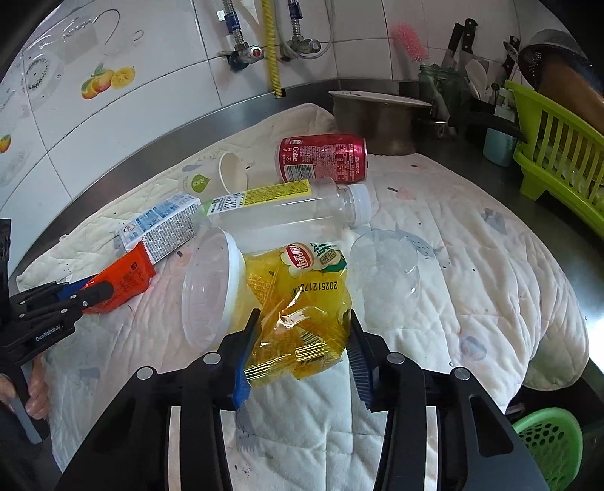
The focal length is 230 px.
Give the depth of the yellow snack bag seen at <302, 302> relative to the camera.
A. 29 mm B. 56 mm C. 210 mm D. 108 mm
D. 108 mm
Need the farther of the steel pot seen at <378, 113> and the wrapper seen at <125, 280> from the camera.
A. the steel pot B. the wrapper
A. the steel pot
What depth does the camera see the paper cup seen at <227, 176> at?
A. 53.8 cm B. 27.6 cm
B. 27.6 cm
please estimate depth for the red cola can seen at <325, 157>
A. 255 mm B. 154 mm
A. 255 mm
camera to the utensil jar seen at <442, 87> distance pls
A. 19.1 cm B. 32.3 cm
B. 32.3 cm
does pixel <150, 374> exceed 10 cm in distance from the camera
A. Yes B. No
B. No
